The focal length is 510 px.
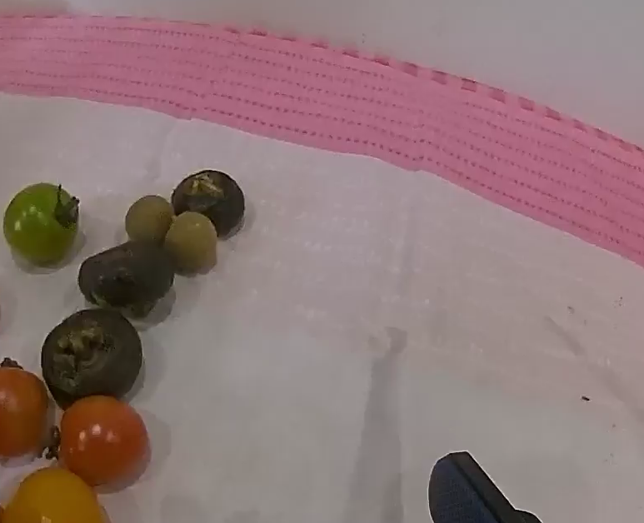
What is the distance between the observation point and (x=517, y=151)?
354mm

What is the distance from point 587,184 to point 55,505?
0.384 m

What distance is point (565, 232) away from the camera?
0.307 m

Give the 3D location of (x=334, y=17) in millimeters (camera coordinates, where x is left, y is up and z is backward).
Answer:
(-19, 202, -396)

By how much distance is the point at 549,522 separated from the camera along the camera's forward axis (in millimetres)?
184

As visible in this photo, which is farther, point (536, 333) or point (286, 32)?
point (286, 32)

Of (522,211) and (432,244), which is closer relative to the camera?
(432,244)

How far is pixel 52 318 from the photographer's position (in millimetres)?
202

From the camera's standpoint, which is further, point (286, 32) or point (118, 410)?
point (286, 32)

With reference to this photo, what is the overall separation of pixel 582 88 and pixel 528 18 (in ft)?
0.260

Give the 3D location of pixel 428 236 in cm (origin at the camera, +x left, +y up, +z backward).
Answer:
(-5.8, 1.4, -27.6)

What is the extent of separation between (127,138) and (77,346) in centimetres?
16.4

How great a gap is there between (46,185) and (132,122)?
10.4 centimetres

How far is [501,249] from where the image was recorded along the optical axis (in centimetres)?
28.3

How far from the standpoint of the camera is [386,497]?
180 millimetres

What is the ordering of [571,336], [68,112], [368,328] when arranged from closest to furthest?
[368,328]
[571,336]
[68,112]

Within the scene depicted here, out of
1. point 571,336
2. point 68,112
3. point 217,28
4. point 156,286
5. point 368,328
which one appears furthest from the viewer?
point 217,28

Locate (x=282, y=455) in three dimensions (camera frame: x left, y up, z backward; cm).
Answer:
(1.3, -7.3, -18.4)

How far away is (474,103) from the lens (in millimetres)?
385

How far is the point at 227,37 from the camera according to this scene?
394mm

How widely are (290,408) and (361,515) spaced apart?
5.1cm

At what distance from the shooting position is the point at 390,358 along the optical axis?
0.222 metres

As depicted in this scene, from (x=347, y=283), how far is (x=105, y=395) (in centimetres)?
12.3
